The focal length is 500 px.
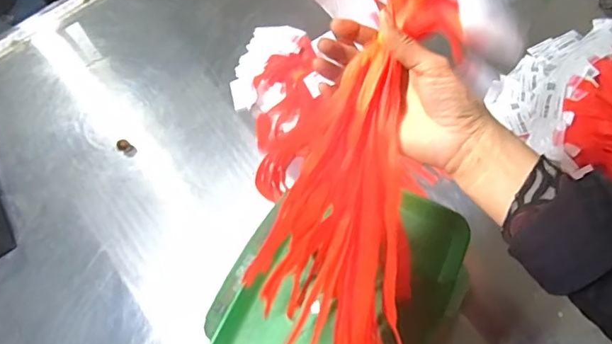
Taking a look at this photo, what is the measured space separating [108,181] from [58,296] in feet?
0.596

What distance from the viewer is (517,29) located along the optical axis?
13.88 inches

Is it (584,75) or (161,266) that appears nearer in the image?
(584,75)

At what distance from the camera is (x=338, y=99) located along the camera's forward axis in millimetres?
430

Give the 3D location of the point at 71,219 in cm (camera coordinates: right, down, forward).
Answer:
(-36.1, 7.1, 86.8)

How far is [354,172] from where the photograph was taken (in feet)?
1.435

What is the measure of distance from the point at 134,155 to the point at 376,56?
23.34 inches

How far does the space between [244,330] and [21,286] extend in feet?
1.344

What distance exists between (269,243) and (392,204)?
15.8 centimetres

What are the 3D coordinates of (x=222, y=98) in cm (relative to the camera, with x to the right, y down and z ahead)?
(-13.9, -12.9, 89.3)

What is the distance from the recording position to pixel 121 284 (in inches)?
31.41

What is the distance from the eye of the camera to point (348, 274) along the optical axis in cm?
47.3

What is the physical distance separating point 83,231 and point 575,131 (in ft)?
2.462

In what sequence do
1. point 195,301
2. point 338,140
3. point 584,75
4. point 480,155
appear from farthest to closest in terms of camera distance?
1. point 195,301
2. point 584,75
3. point 338,140
4. point 480,155

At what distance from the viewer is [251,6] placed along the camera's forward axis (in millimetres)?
985

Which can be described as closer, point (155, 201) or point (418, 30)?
point (418, 30)

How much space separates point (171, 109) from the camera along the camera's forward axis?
913 mm

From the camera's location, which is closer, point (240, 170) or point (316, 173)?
point (316, 173)

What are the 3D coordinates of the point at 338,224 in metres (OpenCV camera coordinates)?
(0.031, 0.047, 0.464)

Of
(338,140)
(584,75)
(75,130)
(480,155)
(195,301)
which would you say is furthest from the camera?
(75,130)

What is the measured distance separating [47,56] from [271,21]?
0.428 meters

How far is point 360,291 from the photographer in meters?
0.471

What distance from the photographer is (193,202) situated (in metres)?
0.850
